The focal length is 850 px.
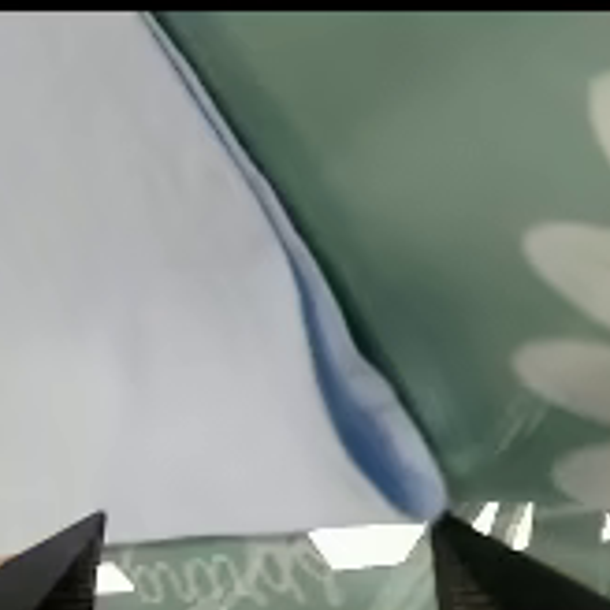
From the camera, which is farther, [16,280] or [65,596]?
[16,280]

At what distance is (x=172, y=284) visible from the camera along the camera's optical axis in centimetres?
19.5

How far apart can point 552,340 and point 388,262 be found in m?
0.03

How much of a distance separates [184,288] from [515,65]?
92mm

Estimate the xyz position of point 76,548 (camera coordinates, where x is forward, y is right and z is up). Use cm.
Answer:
(16.5, -4.6, -4.9)

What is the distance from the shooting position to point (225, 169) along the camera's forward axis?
0.17m

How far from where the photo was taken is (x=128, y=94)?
0.568 ft

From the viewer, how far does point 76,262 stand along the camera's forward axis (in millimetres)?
209

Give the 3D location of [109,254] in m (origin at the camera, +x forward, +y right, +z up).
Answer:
(0.202, -0.046, 0.012)

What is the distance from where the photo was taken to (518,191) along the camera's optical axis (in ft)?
0.46

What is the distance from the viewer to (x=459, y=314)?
0.16 meters

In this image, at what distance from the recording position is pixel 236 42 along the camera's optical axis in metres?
0.15

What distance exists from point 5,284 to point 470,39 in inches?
5.89

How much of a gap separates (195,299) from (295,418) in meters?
0.04

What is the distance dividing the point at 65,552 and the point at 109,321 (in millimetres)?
69

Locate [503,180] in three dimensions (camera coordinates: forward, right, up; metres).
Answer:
(0.139, 0.031, 0.020)

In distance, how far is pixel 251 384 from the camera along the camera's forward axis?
0.20 metres

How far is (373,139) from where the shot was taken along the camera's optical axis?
0.15 m

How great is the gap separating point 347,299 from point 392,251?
0.02 m
